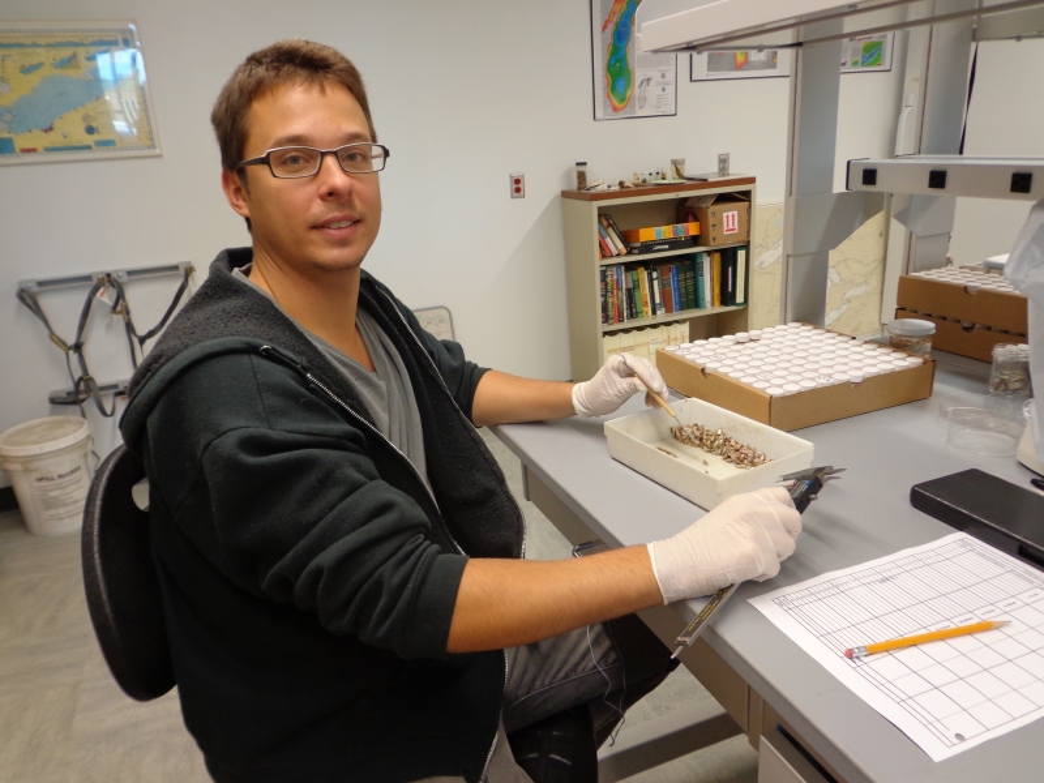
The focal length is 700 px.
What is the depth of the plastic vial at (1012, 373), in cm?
131.7
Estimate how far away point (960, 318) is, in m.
1.52
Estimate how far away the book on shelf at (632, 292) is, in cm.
344.7
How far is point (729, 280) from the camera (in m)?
3.57
